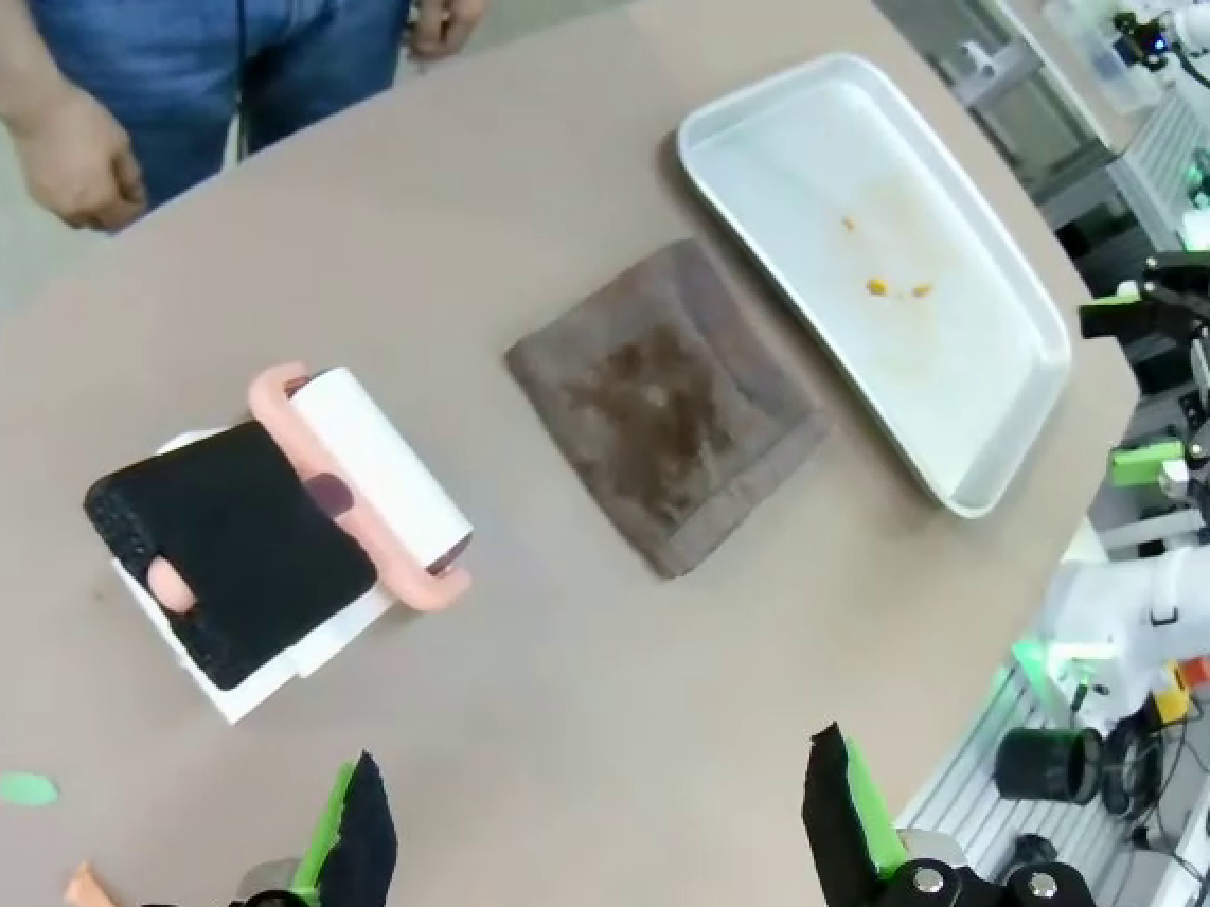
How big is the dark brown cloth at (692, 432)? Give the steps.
Real span ~ 15.6 cm
Opposite edges: (592, 298), (749, 509)
Span in the image = sqrt((749 - 592)**2 + (509 - 298)**2) = 263 px
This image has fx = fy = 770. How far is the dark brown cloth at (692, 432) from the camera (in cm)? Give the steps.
Distance from the camera = focal length * real span / span in the image = 770 * 15.6 / 263 = 45.7 cm
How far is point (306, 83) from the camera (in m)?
0.595
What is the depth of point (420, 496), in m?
0.350
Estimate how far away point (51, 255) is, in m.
1.169
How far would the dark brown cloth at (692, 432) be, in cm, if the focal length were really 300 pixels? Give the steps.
Distance from the camera = focal length * real span / span in the image = 300 * 15.6 / 263 = 17.8 cm
